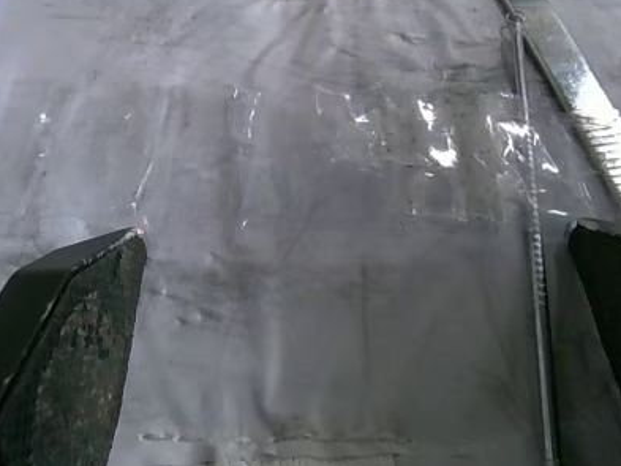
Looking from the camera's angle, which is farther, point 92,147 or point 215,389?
point 92,147

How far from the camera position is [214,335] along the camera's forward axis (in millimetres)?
97

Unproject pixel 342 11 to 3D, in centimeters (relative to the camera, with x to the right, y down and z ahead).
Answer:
(0.7, -5.0, 14.0)

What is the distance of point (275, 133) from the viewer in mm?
116

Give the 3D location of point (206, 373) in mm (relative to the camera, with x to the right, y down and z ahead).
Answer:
(-15, 20, 93)

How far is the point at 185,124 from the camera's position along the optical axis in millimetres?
119

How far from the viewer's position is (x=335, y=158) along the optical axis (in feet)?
0.371

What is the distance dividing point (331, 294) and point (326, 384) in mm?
15

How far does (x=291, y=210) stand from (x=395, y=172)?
2.0cm

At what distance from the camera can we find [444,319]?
97mm

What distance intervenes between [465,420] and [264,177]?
0.169 feet

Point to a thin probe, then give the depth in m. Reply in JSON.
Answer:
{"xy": [541, 326], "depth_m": 0.095}

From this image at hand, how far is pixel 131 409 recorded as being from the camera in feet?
0.297

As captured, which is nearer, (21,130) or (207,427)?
(207,427)

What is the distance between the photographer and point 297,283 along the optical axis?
10.2cm

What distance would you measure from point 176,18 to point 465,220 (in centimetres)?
8.1

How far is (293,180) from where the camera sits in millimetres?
111
